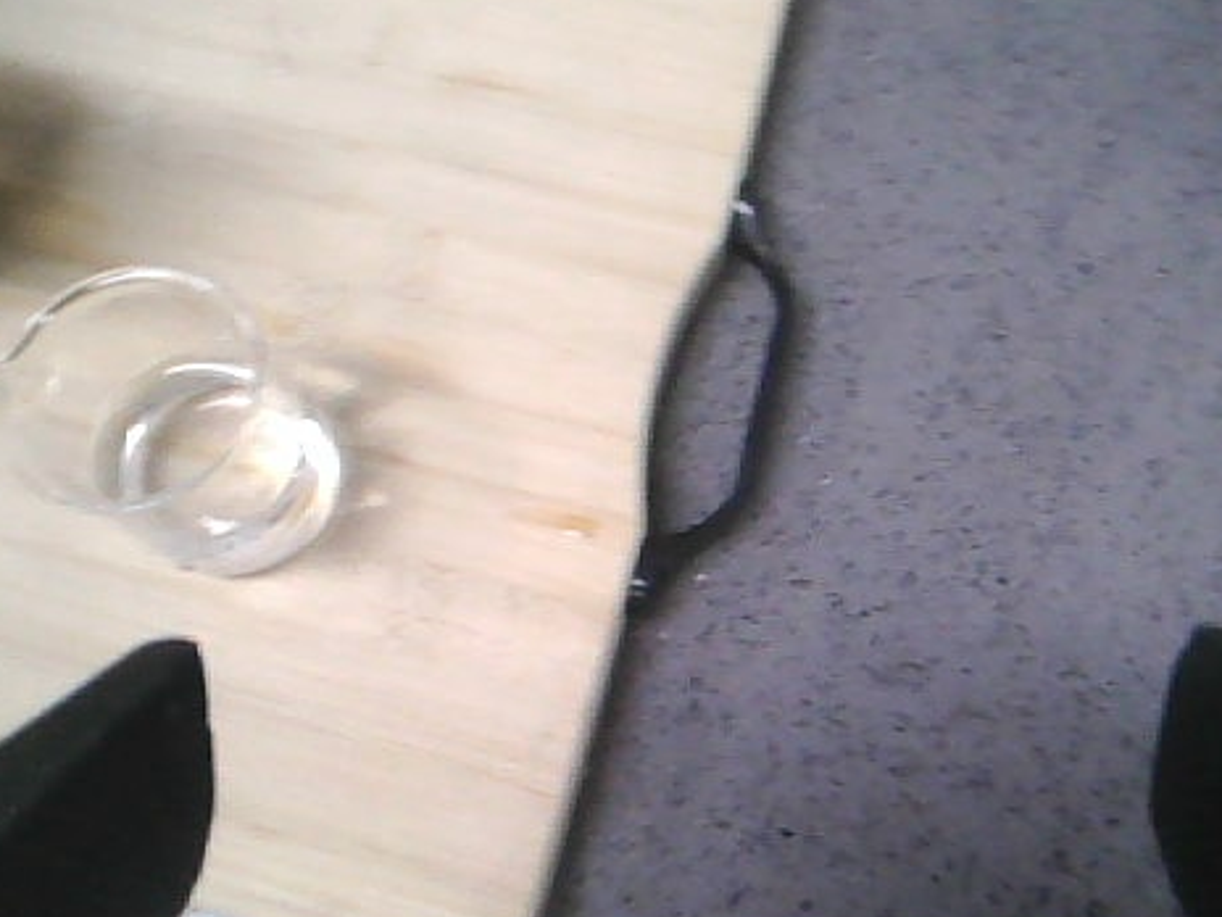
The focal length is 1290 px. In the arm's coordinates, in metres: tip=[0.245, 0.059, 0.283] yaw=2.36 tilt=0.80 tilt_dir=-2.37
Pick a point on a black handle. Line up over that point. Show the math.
Black handle: at (664, 549)
Spot straight below the gripper: (706, 873)
Error right in the image ≈ -0.007 m
Error up in the image ≈ 0.066 m
Image right, in the arm's axes = (cos(yaw), sin(yaw)) = (cos(2.36), sin(2.36)) = (-0.710, 0.704)
Image up, in the arm's axes = (-sin(yaw), cos(yaw)) = (-0.704, -0.710)
Move = error right * image right + error up * image up = -0.007 * (-0.710, 0.704) + 0.066 * (-0.704, -0.710) = (-0.041, -0.052) m
Goal = tip + move = (0.245, 0.059) + (-0.041, -0.052) = (0.204, 0.007) m
Distance to move = sqrt((-0.041)^2 + (-0.052)^2) = 0.066 m
Lined up before the move (within 0.02 m)? 0.066 >= 0.02, so no
